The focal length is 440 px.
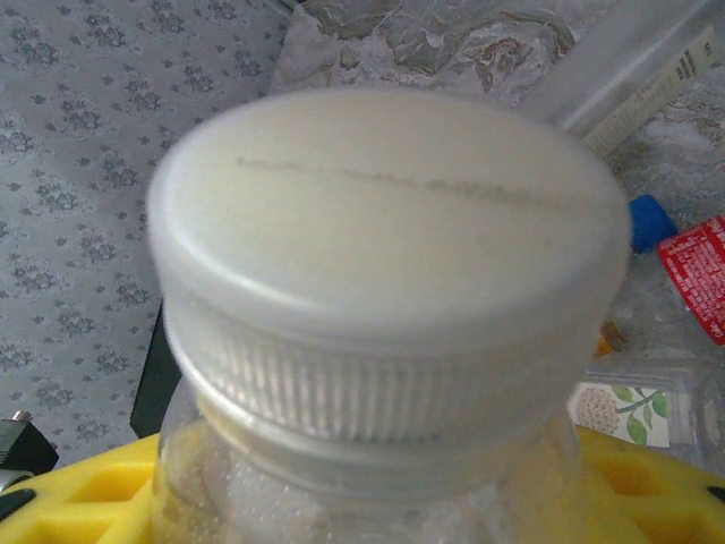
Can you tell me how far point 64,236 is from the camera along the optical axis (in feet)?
2.013

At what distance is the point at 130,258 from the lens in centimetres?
67.7

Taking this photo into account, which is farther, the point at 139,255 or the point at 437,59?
the point at 139,255

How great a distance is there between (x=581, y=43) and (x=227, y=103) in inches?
22.37

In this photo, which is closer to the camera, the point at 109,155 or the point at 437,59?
the point at 437,59

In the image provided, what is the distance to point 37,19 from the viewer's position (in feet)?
1.772

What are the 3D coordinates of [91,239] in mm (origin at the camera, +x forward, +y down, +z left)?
(636, -48, 395)

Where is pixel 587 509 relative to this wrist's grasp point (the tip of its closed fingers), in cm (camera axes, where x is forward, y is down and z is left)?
(-3.6, -0.4, -2.8)

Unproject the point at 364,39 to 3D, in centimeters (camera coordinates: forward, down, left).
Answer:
(54.4, -28.9, 0.0)

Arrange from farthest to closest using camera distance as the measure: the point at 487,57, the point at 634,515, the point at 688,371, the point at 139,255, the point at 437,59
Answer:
the point at 139,255 > the point at 437,59 > the point at 487,57 > the point at 688,371 > the point at 634,515

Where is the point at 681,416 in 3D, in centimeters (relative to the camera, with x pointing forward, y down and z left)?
(20.0, 6.6, -14.5)

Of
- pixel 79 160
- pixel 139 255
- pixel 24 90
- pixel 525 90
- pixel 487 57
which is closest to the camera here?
pixel 525 90

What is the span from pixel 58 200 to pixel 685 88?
70.0 cm

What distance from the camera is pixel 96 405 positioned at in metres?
0.698

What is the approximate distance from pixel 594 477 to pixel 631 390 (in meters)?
0.182

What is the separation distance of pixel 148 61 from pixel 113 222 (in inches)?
9.32

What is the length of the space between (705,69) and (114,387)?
81.5cm

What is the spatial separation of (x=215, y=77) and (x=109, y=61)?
14.9cm

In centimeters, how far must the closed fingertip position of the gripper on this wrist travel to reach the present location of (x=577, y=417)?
18.5

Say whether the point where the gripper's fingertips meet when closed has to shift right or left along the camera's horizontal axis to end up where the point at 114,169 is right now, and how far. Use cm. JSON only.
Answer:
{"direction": "left", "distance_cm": 36.0}

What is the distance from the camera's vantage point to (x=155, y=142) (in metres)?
0.658

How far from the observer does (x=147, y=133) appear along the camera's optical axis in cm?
64.9

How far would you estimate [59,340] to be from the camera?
64.1 centimetres

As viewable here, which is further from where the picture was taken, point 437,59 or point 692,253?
point 437,59

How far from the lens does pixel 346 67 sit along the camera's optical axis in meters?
0.561

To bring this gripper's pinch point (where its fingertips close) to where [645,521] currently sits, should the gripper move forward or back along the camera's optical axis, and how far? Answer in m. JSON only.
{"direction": "back", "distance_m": 0.036}

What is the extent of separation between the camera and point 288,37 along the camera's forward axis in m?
0.692
